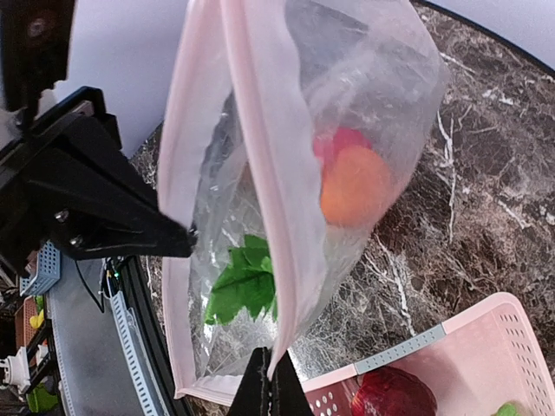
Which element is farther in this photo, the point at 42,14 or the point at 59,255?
the point at 59,255

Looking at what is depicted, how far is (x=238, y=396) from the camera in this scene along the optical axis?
0.064 m

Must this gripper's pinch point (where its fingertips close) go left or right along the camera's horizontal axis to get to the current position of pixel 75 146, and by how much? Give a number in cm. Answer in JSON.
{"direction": "left", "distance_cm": 8.7}

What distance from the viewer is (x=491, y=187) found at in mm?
268

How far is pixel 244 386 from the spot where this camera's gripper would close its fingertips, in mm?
27

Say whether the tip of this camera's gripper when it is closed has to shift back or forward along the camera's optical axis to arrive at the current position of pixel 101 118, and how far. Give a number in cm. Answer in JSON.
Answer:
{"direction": "forward", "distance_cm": 5.7}

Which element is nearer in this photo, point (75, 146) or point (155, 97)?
point (75, 146)

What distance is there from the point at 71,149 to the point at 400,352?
0.256m

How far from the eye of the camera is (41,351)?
0.670 metres

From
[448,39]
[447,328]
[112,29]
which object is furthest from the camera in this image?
[112,29]

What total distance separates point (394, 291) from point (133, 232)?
0.891 feet

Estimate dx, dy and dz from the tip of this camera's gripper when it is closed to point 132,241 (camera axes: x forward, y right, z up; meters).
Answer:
(0.035, -0.065, 0.036)

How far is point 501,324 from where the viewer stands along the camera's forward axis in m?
0.219

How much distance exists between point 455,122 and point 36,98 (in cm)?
39.9

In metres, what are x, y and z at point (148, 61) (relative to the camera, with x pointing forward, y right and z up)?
(0.577, -0.273, 0.333)

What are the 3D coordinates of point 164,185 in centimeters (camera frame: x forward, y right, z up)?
(11.7, -4.3, 0.9)

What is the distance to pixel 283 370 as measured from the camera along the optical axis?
0.247 ft

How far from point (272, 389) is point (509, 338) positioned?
11.32 inches

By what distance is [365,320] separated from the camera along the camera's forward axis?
302 millimetres

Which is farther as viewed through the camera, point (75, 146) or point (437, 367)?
point (437, 367)

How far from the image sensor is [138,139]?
0.708 meters

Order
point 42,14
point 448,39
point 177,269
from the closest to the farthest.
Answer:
point 42,14 → point 177,269 → point 448,39

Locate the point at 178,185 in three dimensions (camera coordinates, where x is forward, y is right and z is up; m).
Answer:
(0.119, -0.038, 0.010)

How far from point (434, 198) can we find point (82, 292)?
76.6 cm

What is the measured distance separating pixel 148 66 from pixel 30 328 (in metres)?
1.327

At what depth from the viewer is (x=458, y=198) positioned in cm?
28.7

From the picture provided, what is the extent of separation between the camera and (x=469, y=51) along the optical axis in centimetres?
32.1
